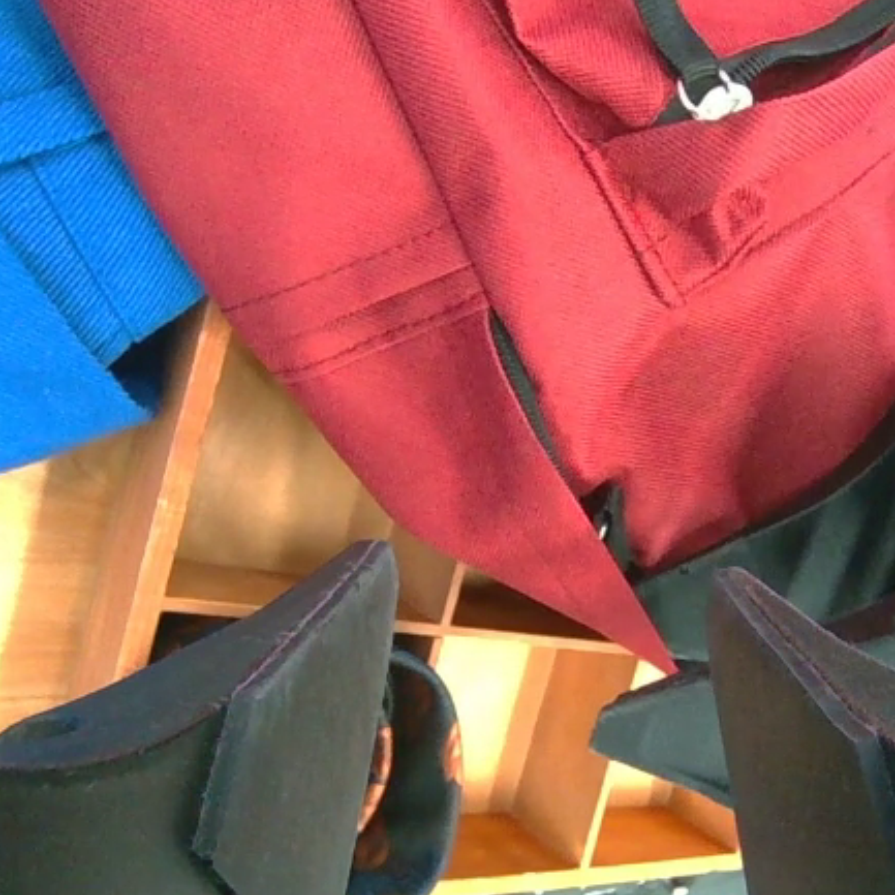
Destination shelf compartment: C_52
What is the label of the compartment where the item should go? Compartment C_52
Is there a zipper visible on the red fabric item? Yes, a zipper is visible on the red fabric item.
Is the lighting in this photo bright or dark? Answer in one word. Bright
Does the extended centerline of the gripper come within 0.9 centimeters of the bag at (486, 211)? no
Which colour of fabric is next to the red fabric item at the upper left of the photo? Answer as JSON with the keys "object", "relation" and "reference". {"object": "blue fabric", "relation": "next to", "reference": "red fabric item"}
